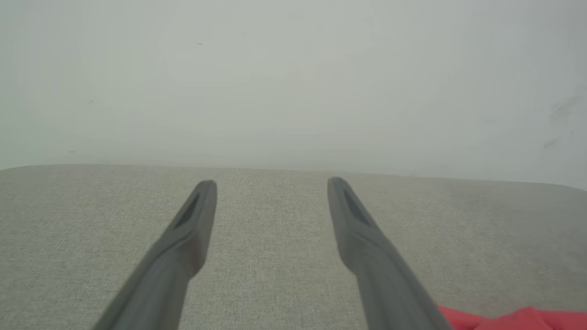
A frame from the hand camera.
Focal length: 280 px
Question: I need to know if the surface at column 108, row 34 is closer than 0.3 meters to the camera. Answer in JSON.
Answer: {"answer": false}

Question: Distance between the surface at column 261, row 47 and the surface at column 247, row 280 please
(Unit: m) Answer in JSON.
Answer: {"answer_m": 0.419}

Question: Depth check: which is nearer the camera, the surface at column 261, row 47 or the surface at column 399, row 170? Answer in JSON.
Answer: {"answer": "surface at column 261, row 47"}

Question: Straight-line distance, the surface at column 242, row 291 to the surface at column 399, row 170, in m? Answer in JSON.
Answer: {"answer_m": 0.549}

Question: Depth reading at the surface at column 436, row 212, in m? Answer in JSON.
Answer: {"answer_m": 0.389}

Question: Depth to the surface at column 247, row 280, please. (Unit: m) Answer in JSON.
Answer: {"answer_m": 0.256}

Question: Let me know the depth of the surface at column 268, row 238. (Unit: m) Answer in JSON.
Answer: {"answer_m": 0.307}

